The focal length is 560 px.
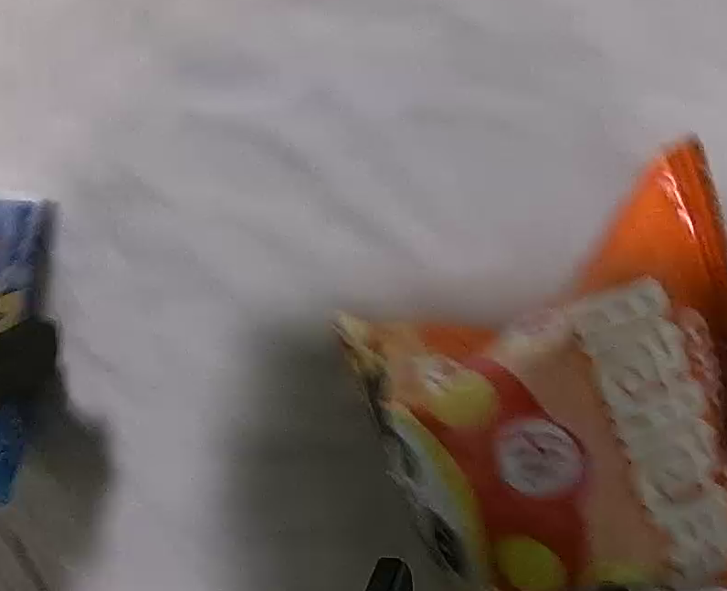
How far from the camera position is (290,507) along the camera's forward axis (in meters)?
0.152

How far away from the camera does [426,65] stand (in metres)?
0.130

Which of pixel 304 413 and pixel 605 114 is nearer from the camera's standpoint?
pixel 605 114

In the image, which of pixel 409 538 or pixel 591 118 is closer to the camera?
pixel 591 118

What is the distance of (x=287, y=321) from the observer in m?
0.147

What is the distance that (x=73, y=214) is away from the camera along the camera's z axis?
0.566 feet

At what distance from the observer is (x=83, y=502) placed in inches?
7.30

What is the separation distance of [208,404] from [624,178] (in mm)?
125

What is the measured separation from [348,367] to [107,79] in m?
0.127

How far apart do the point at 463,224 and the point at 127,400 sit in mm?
118

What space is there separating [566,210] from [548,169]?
0.42 inches

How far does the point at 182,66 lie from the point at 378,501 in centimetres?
13.9

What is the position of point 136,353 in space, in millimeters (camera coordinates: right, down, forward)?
(-72, 14, 167)

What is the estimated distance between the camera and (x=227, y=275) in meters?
0.153

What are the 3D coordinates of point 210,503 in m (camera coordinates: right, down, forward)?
(-0.050, 0.061, 0.162)

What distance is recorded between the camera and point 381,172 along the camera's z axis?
0.136m

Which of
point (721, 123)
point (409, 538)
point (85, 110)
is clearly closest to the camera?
point (721, 123)

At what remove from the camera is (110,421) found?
0.174 meters

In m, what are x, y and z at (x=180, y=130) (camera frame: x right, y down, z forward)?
(-0.055, -0.050, 0.155)

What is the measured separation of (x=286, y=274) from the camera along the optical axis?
146 mm

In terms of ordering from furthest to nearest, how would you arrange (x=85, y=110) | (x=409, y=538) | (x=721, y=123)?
(x=85, y=110) → (x=409, y=538) → (x=721, y=123)

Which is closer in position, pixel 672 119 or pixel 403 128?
pixel 672 119

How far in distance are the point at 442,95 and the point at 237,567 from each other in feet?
0.488
